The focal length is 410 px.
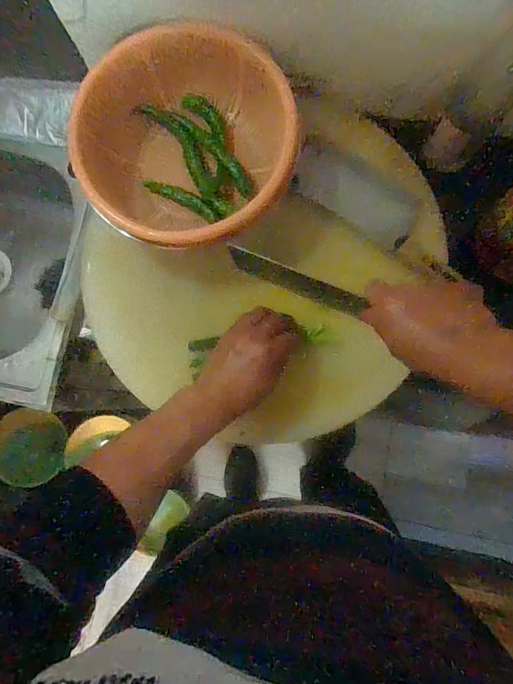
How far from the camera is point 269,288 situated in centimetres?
53.3

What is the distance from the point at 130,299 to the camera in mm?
554

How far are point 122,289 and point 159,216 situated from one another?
109 millimetres

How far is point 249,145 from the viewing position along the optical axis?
0.551m

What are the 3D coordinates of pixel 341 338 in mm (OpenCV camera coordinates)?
(104, -4, 504)

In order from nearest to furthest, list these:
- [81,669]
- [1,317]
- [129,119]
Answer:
[81,669] → [129,119] → [1,317]

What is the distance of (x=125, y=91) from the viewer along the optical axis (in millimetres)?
502

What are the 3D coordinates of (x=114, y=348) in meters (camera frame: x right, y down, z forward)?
(-0.188, 0.009, 0.547)

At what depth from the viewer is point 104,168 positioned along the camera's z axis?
1.670 feet

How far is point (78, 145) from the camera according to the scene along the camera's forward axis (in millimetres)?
481

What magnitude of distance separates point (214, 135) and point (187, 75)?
0.076 m

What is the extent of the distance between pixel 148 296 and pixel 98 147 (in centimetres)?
19.0

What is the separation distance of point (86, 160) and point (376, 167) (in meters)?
0.368

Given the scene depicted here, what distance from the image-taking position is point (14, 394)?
0.663m

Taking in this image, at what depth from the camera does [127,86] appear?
19.73 inches

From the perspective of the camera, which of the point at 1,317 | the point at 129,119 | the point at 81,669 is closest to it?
the point at 81,669

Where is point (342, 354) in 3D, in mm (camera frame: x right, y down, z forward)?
(106, 16, 506)

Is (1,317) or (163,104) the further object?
(1,317)

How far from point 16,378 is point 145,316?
0.910 feet

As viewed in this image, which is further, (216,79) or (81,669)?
(216,79)

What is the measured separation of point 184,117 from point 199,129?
2.4 centimetres

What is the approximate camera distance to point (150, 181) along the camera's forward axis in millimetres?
536

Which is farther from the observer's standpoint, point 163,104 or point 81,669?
point 163,104
